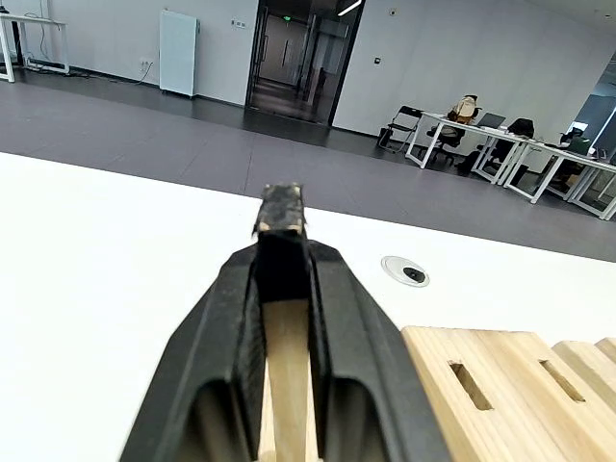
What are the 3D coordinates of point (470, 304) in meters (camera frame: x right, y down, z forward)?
(0.198, 0.075, 0.350)

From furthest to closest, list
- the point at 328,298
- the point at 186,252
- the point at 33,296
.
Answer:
the point at 186,252 → the point at 33,296 → the point at 328,298

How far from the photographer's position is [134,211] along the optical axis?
350 millimetres

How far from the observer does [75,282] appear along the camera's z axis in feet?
0.781

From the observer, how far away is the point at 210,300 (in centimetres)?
6.4

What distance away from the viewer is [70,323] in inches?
8.07

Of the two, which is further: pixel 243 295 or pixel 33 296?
pixel 33 296

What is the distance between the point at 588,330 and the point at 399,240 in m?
0.256

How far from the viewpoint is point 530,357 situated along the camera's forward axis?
0.233 metres

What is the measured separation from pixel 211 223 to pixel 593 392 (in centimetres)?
39.1

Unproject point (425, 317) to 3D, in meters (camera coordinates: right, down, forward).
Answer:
(0.128, 0.079, 0.309)

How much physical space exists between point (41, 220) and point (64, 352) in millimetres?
181

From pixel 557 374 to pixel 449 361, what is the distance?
9.5 cm

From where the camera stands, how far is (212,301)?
0.063 metres

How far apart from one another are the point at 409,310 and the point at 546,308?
0.726ft

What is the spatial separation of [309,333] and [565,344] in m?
0.317

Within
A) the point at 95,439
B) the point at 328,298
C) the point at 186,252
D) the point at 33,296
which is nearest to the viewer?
the point at 328,298

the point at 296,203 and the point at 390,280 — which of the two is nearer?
the point at 296,203

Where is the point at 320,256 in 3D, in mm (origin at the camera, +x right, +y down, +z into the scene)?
(4, 4, 74)

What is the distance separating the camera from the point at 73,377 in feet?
0.573

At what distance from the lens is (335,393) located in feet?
0.171

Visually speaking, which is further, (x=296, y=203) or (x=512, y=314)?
(x=512, y=314)

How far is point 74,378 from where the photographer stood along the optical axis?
0.571 ft
